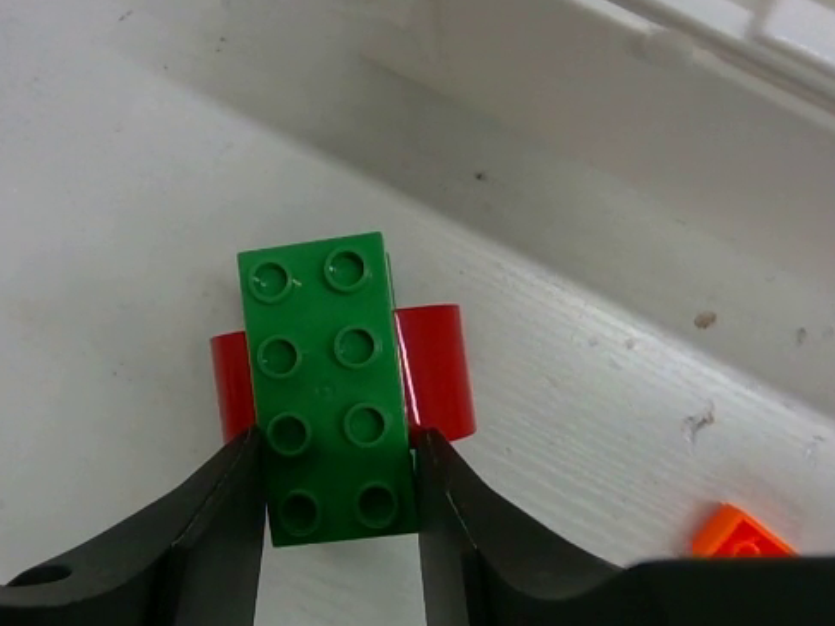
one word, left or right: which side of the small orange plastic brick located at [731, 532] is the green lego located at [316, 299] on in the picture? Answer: Left.
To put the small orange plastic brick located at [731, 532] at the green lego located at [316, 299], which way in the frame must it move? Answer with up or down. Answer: Up.
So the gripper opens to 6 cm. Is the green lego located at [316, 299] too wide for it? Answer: Nope.
